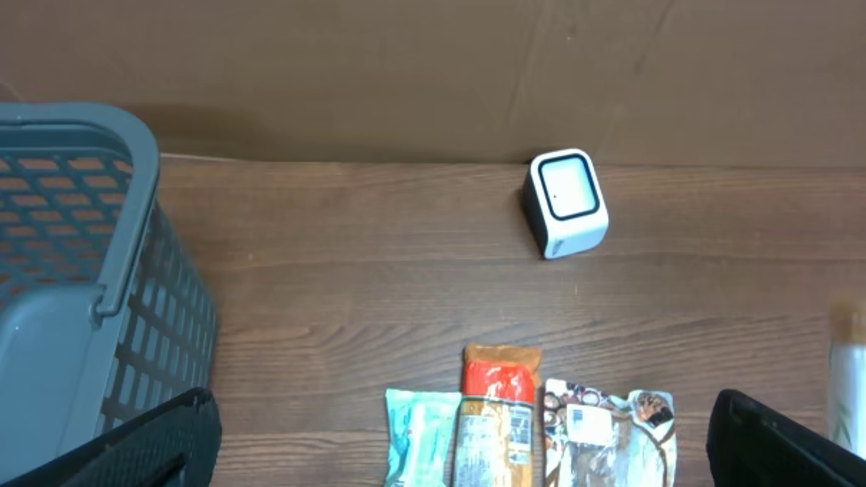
Question: For alignment with the grey basket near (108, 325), is a left correction of the hand required?
Answer: Yes.

Question: I need the approach-axis distance from the fingertips to the grey basket. In centimeters, please. Tell me briefly.
Answer: Estimated 17.5 centimeters.

